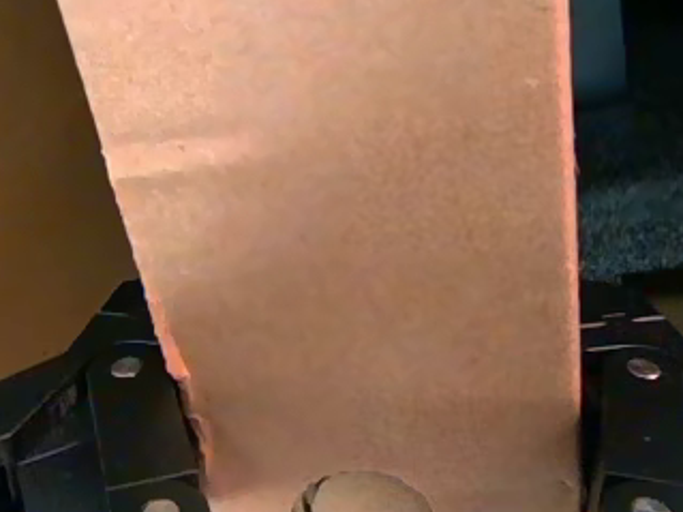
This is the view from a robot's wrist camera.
which is nearer, pixel (127, 320) or the point at (666, 168)
pixel (127, 320)
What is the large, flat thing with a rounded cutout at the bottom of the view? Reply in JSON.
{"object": "cardboard box"}
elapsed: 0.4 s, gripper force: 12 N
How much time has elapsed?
The elapsed time is 0.4 s.
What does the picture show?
A close-up of a brown cardboard piece, seemingly a box, held between two black gripper jaws.
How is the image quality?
Soft and slightly blurry
